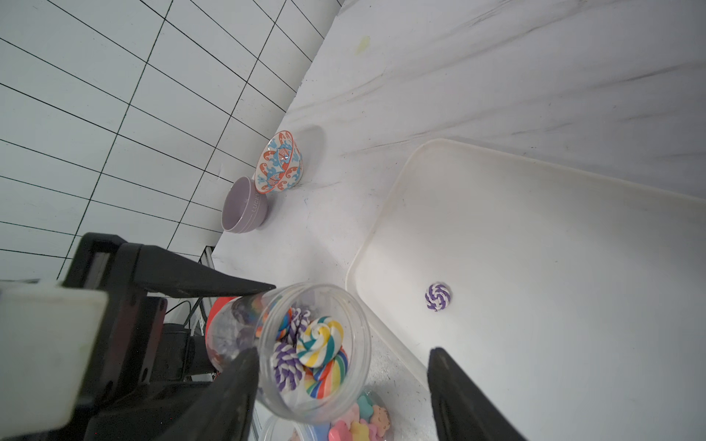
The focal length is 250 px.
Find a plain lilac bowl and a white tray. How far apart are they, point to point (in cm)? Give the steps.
Plain lilac bowl: pixel (241, 219), depth ~ 47.4 cm
White tray: pixel (567, 254), depth ~ 20.1 cm
Gap across the image ~ 38.0 cm
Depth gap = 47.4 - 20.1 = 27.3 cm
Total distance = sqrt(gap across the image**2 + depth gap**2) = sqrt(38.0**2 + 27.3**2) = 46.8 cm
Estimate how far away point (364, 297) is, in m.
0.316
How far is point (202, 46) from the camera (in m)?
0.507
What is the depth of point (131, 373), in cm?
13.7
